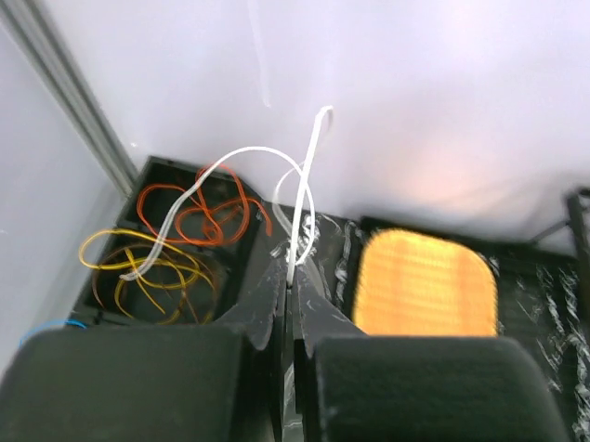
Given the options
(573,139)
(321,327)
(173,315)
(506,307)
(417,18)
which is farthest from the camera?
(506,307)

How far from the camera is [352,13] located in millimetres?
295

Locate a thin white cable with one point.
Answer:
(300, 184)

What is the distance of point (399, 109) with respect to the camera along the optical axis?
37.7 centimetres

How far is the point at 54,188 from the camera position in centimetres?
45.6

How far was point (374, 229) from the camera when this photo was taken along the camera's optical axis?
1.811 feet

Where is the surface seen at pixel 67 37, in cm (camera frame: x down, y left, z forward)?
(-19.1, 23.7, 37.6)

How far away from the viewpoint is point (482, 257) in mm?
562

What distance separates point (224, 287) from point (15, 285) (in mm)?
247

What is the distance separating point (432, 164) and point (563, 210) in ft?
0.66

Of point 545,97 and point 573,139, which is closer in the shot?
point 545,97

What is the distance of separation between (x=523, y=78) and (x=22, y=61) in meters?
0.49

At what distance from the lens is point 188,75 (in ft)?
1.28

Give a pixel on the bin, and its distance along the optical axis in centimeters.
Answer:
[156, 172], 54.9 centimeters

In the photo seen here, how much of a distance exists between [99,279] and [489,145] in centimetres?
50.1

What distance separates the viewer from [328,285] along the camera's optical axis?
56.5cm

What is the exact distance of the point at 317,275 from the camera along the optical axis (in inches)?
22.46

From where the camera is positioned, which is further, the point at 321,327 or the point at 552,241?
the point at 552,241

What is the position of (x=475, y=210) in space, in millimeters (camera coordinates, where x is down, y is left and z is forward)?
(-15, -261, 520)
